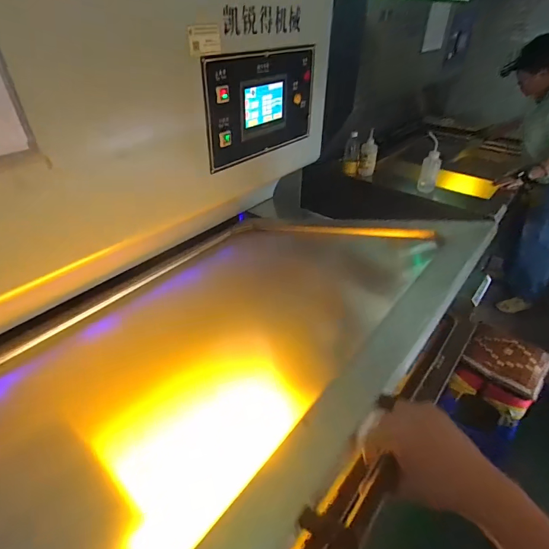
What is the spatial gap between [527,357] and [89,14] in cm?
198.0

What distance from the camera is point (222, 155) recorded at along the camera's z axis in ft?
3.122

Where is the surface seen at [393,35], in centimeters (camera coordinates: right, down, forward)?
(55.3, -110.4, 169.9)

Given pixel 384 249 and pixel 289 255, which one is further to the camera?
pixel 289 255

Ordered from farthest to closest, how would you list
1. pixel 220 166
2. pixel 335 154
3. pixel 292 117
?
1. pixel 335 154
2. pixel 292 117
3. pixel 220 166

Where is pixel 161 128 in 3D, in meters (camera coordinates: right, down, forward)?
(-0.249, -0.322, 0.810)

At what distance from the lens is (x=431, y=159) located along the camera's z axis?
5.357ft

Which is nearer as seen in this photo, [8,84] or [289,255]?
[8,84]

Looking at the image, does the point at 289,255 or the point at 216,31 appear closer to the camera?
the point at 216,31

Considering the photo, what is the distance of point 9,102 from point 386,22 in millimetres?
1574

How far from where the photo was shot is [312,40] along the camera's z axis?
1.059 metres

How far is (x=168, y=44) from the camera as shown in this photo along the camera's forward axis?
0.735 meters

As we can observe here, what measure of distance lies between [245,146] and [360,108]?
988mm

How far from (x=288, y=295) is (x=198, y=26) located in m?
1.108

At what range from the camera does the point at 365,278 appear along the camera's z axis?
1.384m

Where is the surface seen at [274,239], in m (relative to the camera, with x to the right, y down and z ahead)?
(-0.001, -0.158, 1.644)

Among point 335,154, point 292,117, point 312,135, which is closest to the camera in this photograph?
point 292,117

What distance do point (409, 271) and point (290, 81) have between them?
0.701m

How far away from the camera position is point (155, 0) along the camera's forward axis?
26.79 inches

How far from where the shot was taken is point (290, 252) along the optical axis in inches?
63.34

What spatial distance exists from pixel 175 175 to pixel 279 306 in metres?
0.920

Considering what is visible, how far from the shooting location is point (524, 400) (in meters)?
1.535

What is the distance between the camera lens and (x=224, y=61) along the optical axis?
84.5cm
